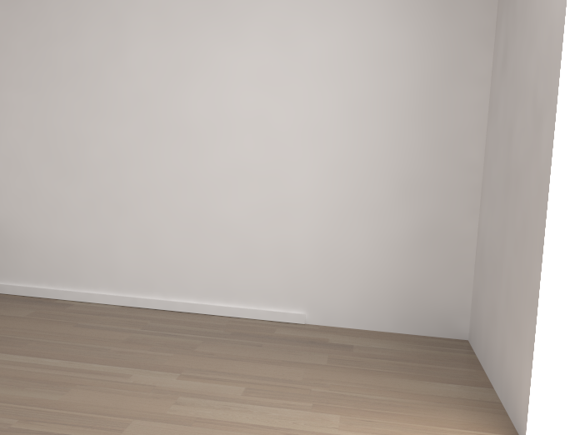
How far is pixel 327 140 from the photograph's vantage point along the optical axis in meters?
4.57

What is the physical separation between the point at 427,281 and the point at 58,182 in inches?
96.3

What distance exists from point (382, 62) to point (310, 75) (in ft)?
1.46

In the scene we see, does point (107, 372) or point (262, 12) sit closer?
point (107, 372)

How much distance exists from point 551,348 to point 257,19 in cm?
271

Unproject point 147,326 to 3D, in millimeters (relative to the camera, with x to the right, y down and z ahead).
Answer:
(-829, 634, 4293)

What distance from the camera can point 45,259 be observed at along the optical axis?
4.83 m

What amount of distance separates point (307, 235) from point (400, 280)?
0.64 m

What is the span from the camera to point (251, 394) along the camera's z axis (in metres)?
3.23

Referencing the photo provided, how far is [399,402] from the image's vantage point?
3.28 meters

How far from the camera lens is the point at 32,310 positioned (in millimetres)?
4463

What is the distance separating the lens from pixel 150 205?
186 inches

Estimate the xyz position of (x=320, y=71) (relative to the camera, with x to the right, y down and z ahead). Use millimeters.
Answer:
(186, -900, 4541)

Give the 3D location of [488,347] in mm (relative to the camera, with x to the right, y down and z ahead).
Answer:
(1015, 662, 3836)

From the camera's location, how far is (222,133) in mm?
4638

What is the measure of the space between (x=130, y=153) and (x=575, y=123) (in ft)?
9.34

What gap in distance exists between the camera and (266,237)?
15.3ft

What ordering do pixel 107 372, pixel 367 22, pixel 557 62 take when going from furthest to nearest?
1. pixel 367 22
2. pixel 107 372
3. pixel 557 62

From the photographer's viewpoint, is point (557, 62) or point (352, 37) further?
point (352, 37)

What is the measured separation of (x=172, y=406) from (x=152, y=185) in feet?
6.60

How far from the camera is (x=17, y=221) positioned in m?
4.83

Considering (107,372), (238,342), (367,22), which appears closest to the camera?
(107,372)

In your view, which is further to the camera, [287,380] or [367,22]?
[367,22]
